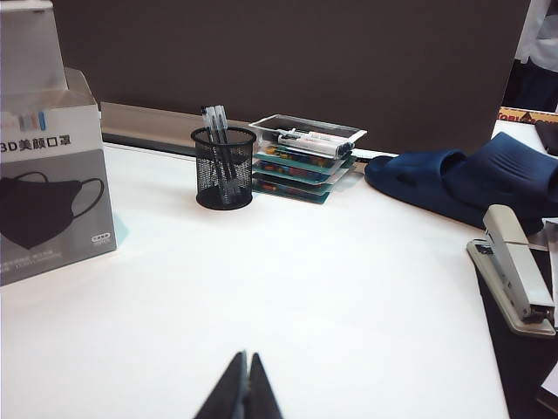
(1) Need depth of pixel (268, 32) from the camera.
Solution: 74.0 cm
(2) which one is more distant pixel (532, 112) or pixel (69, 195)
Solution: pixel (532, 112)
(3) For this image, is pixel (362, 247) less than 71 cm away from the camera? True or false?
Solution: true
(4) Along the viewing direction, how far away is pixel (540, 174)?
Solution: 50.9 cm
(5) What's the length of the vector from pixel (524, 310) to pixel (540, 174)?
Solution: 22.3 cm
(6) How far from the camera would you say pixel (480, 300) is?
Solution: 41.4 cm
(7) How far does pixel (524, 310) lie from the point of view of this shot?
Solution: 36.9 cm
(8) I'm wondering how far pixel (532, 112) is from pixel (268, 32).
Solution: 85.7 cm
